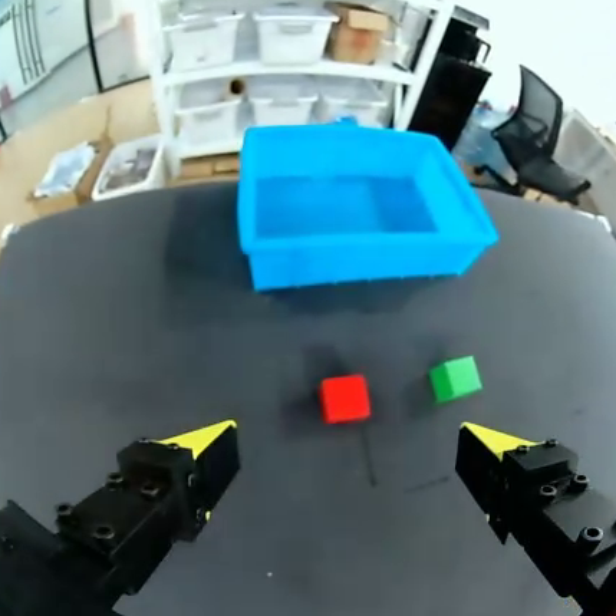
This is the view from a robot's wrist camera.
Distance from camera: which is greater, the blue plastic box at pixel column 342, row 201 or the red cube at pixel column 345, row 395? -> The blue plastic box, by depth.
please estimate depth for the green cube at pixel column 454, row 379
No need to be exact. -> About 23 cm.
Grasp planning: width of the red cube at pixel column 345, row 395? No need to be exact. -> Best guess: 3 cm.
